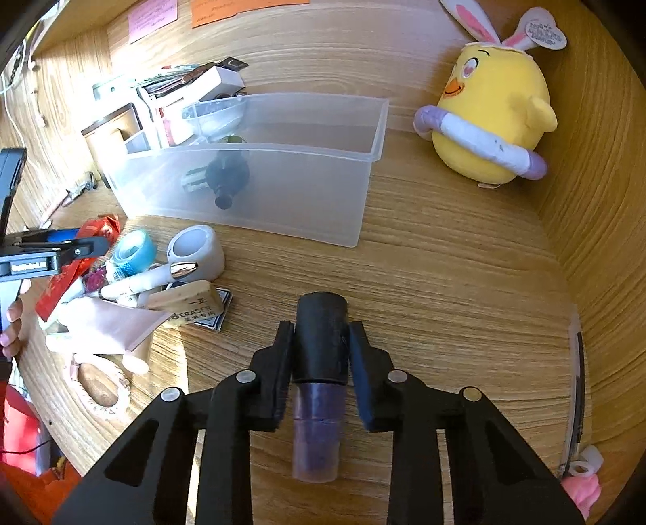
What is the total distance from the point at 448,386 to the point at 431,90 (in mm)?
365

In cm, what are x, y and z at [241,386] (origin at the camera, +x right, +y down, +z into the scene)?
(-2.5, 3.8, 7.1)

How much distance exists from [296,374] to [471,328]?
0.109 meters

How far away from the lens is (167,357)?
124 millimetres

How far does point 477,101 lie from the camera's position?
0.156 metres

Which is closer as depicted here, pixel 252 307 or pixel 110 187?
pixel 252 307

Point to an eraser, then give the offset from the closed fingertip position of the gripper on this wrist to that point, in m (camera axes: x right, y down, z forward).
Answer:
[190,303], offset (-0.068, -0.018, -0.011)

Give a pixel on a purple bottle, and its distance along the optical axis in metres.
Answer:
(317, 436), 0.085 metres

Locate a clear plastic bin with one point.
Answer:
(283, 202)

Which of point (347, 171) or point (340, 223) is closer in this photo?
point (347, 171)

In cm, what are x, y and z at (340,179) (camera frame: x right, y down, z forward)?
(1.2, -4.9, 13.1)

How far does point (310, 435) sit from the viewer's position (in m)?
0.086

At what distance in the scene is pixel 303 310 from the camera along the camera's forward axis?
11.6cm

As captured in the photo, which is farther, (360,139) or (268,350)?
(360,139)

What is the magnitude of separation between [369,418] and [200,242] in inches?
5.77

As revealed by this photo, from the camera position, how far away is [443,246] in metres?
0.174

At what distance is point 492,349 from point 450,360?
32 mm

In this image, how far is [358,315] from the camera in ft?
0.464

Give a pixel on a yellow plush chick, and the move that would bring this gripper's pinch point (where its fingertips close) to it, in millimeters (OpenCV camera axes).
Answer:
(493,113), offset (156, -175, 21)

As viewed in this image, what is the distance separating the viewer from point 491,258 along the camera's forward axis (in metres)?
0.166

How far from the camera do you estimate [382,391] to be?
7.3 cm
